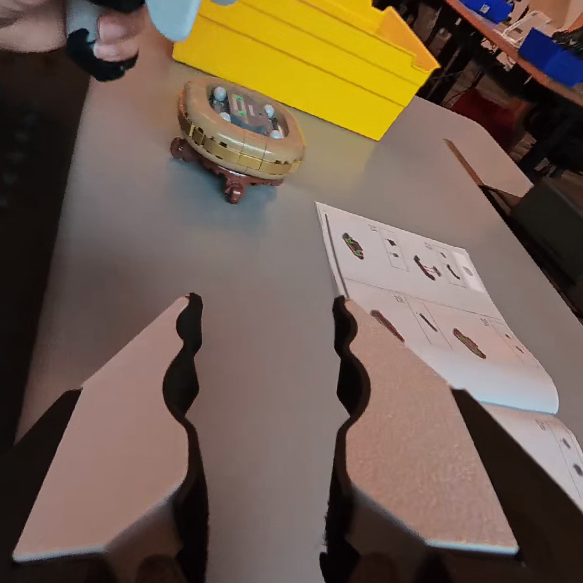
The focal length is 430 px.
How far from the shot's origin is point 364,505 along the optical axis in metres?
0.066

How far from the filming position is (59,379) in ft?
0.610

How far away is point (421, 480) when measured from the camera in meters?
0.070

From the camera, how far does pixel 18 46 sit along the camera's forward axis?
0.823 feet

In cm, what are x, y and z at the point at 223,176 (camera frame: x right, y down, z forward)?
(-5.7, -9.3, 36.2)

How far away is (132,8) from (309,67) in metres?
0.320

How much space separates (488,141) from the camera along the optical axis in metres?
0.813

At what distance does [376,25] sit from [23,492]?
0.735 meters

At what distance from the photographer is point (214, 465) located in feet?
0.619

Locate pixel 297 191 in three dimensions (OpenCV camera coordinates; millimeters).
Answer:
(4, -88, 398)

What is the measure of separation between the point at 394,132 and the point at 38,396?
0.581m

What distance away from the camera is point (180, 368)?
0.098 meters

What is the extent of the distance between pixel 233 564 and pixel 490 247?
0.446 metres

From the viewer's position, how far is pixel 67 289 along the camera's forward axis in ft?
0.725

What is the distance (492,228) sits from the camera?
1.768 ft

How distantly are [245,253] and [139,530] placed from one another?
25.2cm

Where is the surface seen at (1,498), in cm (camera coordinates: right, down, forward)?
(-4.8, 3.4, 6.5)
